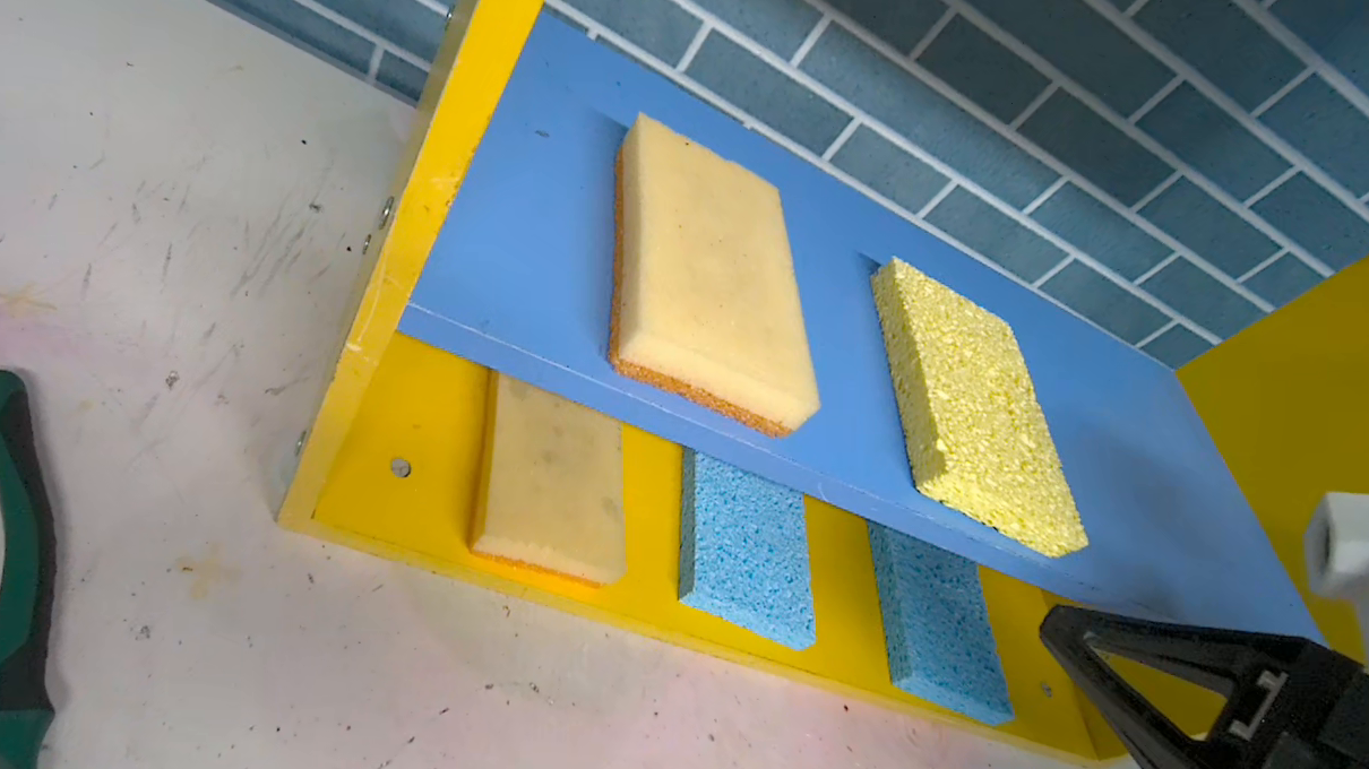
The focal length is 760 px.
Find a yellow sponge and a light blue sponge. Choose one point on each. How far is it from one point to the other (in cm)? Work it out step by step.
Yellow sponge: at (976, 426), depth ≈ 30.8 cm
Light blue sponge: at (742, 520), depth ≈ 40.8 cm
Offset in the image plane ≈ 8.9 cm
Depth offset = 40.8 - 30.8 = 10.0 cm
Distance = √(offset in the image plane² + depth offset²) = √(8.9² + 10.0²) = 13.4 cm
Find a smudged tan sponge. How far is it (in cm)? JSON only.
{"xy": [705, 299], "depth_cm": 25.5}
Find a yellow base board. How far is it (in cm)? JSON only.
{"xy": [395, 516], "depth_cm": 33.1}
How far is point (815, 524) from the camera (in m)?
0.46
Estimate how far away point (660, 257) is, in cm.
25.5
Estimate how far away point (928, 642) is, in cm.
42.6
